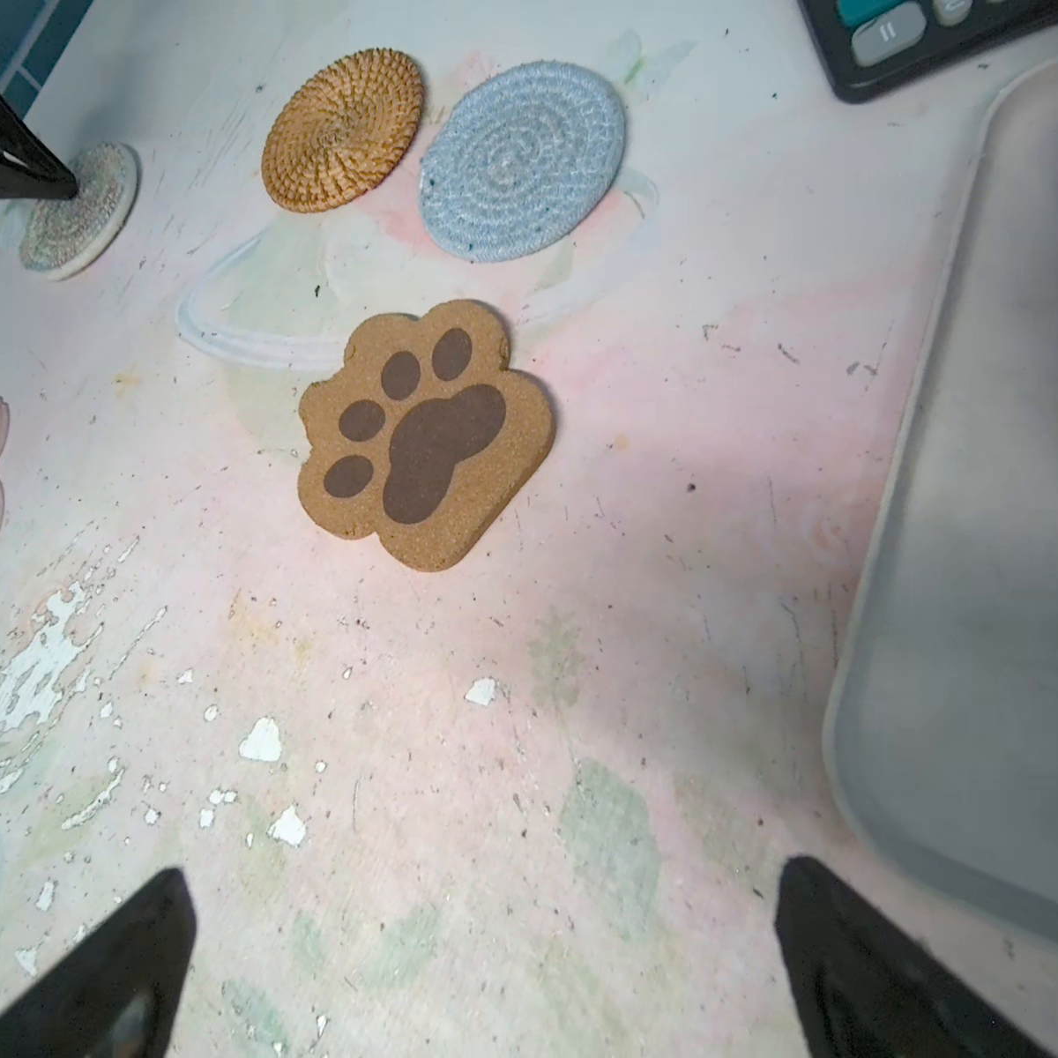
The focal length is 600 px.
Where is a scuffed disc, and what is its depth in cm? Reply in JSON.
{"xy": [72, 229], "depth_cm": 41.7}
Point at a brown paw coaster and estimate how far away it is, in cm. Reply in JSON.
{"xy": [431, 428], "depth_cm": 26.6}
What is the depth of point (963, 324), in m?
0.207
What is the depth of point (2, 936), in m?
0.273
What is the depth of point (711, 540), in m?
0.215
